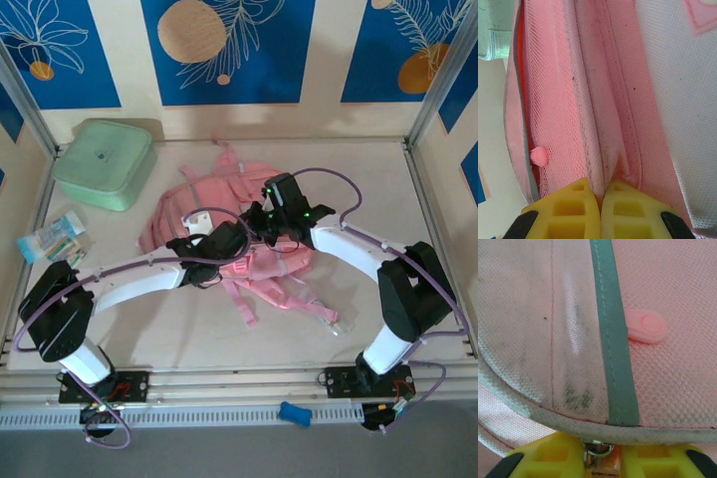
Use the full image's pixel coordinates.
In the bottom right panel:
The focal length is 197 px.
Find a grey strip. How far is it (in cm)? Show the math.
Position in the image: (613, 338)
Endpoints: (600, 334), (627, 331)
Size in pixels = sqrt((627 - 600)^2 + (334 - 331)^2) = 27 px
Real size ≈ 1.0 cm
Distance = focal length * real size / size in pixels = 197 * 1.0 / 27 = 7.3 cm
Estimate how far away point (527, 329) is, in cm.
7.1
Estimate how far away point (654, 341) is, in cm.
7.5
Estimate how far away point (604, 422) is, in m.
0.062
